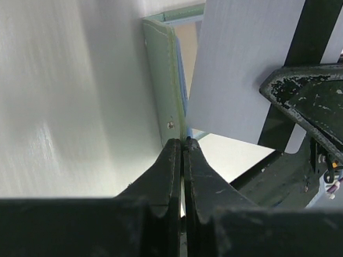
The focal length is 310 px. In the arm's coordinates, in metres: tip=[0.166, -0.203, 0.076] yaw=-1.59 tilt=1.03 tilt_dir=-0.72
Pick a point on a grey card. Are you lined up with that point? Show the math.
Grey card: at (256, 28)
Where the gripper would land if lowered straight down: (110, 126)
Gap right in the picture ≈ 0.000 m
Gap up in the picture ≈ 0.053 m
Picture right, in the arm's axes = (cos(yaw), sin(yaw)) = (cos(-1.59), sin(-1.59)) = (-0.019, -1.000)
Picture up, in the arm's axes = (-sin(yaw), cos(yaw)) = (1.000, -0.019)
Move = gap right * picture right + gap up * picture up = 0.000 * (-0.019, -1.000) + 0.053 * (1.000, -0.019) = (0.053, -0.001) m
New position = tip + move = (0.166, -0.203) + (0.053, -0.001) = (0.219, -0.204) m
Length of the move = sqrt(0.053^2 + (-0.001)^2) = 0.053 m
Lined up (within 0.02 m)? 0.053 >= 0.02, so no
